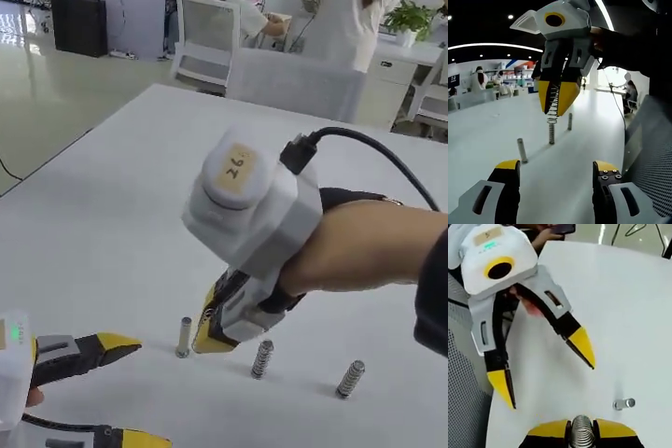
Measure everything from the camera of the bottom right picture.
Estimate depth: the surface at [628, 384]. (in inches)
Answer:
9.2 in
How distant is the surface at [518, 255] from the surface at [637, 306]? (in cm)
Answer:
25.4 cm
